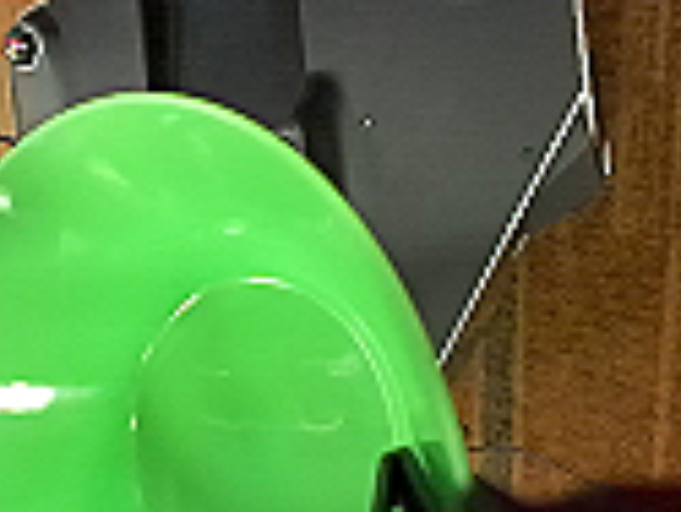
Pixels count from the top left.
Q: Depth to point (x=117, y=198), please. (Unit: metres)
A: 0.164 metres
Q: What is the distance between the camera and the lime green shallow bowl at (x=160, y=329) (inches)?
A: 7.5 inches
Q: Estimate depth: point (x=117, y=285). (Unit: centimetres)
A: 17.8 centimetres
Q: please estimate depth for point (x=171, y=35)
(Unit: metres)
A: 0.563 metres
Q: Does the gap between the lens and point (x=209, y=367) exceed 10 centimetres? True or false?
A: true
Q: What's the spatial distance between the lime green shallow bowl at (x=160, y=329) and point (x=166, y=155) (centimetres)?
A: 7.3 centimetres
